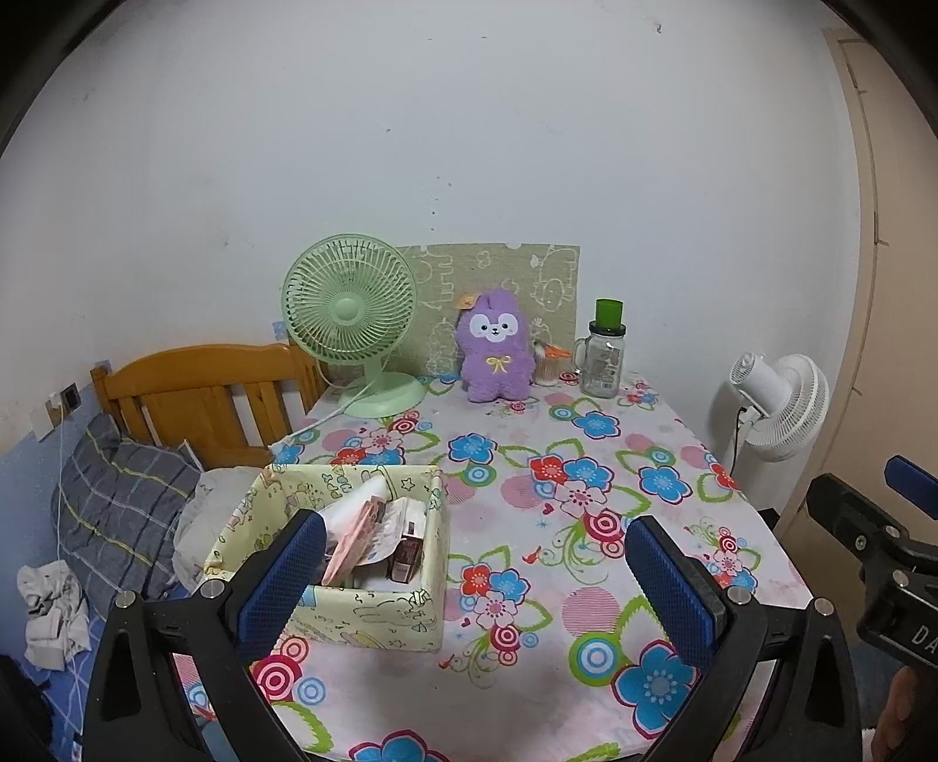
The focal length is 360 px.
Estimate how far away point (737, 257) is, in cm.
65.4
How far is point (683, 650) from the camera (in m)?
0.062
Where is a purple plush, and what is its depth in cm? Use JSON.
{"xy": [493, 329], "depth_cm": 65.9}
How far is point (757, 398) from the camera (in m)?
0.655
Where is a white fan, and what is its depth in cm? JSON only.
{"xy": [783, 416], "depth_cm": 61.1}
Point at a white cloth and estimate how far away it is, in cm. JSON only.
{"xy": [220, 490], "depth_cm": 58.0}
